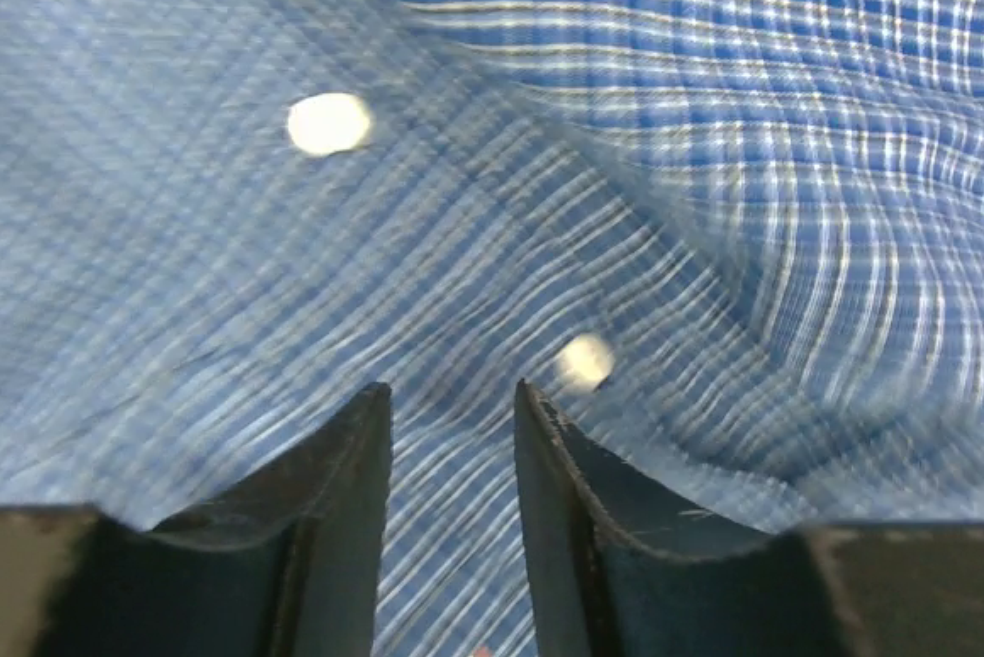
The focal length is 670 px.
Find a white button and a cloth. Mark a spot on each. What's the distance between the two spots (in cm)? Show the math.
White button: pixel (333, 121), depth ≈ 14.0 cm
Cloth: pixel (679, 133), depth ≈ 13.1 cm
Gap in the image plane ≈ 7.0 cm
Depth gap = 14.0 − 13.1 = 0.9 cm
Straight-line distance = √(gap in the image plane² + depth gap²) = √(7.0² + 0.9²) = 7.1 cm
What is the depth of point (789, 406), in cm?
16.7
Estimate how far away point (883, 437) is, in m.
0.157
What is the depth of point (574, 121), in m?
0.133
